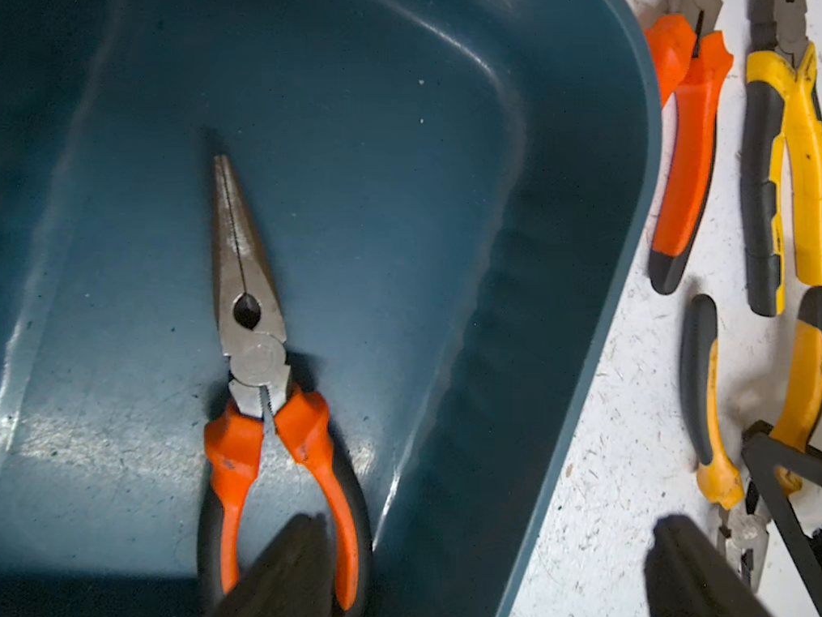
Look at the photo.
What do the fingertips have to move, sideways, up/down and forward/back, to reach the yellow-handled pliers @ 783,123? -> 0.138 metres to the right, 0.015 metres up and 0.190 metres forward
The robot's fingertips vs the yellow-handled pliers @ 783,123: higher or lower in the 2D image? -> lower
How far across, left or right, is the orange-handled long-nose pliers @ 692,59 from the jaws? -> 0.084 metres to the right
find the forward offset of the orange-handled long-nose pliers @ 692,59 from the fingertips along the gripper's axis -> 0.173 metres
